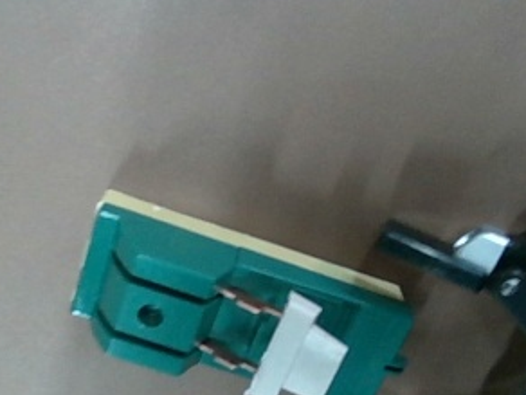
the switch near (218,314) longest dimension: 12 centimeters
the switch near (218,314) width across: 5 centimeters
